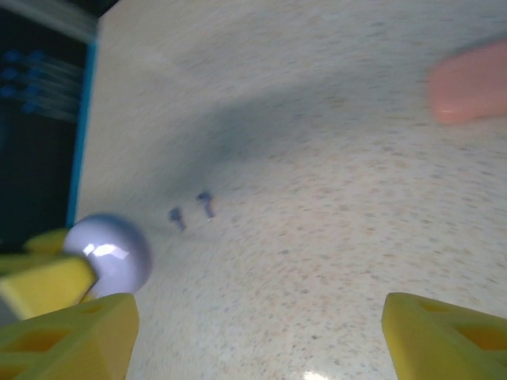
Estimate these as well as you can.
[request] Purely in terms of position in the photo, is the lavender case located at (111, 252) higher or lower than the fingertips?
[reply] The lavender case located at (111, 252) is higher in the photo.
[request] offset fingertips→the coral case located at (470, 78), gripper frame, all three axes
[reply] 12.8 centimetres to the right, 5.2 centimetres up and 12.8 centimetres forward.
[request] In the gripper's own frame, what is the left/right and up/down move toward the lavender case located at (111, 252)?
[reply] It's 7.5 centimetres to the left and 2.4 centimetres down in the gripper's frame.
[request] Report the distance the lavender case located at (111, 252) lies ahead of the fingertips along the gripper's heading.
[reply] Approx. 5.9 centimetres.
